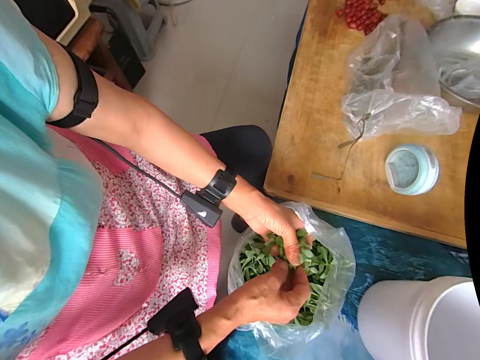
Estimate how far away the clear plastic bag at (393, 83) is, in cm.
57.0
